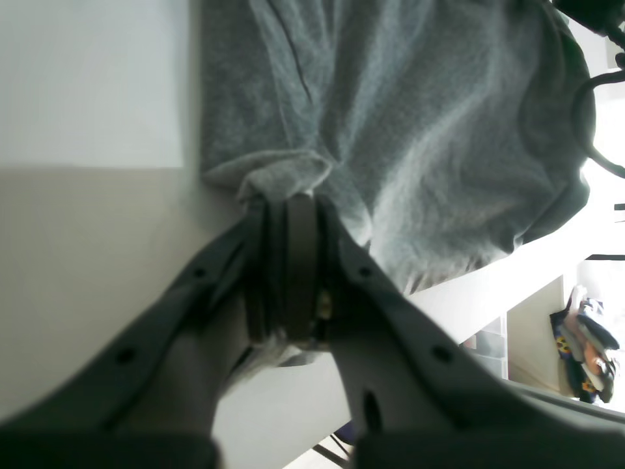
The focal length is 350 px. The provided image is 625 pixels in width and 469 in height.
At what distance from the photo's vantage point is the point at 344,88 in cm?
20.0

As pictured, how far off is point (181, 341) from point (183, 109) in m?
0.136

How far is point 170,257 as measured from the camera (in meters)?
0.164

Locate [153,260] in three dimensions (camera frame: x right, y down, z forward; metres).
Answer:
(-0.074, 0.012, 0.160)

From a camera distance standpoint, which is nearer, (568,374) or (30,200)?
(30,200)

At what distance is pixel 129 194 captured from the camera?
0.502 ft

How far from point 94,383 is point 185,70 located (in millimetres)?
158

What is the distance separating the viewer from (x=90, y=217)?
0.143 m

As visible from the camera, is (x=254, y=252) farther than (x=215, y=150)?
No

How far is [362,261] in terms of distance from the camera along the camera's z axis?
0.091 m

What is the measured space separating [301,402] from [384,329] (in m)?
0.160

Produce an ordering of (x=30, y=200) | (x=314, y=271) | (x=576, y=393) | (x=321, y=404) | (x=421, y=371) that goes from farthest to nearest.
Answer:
(x=576, y=393) > (x=321, y=404) > (x=30, y=200) > (x=314, y=271) > (x=421, y=371)

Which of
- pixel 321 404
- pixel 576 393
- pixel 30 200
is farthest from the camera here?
pixel 576 393

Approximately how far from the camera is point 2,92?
12.5 cm

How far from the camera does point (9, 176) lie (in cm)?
12.6

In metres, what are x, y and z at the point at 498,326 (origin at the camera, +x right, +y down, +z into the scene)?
(0.840, 0.416, 1.660)

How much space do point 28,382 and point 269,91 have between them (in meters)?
0.159

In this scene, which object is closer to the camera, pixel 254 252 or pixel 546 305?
pixel 254 252

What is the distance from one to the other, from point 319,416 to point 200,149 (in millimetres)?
172

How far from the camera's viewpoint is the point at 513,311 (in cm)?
181.6

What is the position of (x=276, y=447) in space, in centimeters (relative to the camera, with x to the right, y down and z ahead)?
(-2.1, 12.0, 19.7)

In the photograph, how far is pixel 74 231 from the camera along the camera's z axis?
140 mm
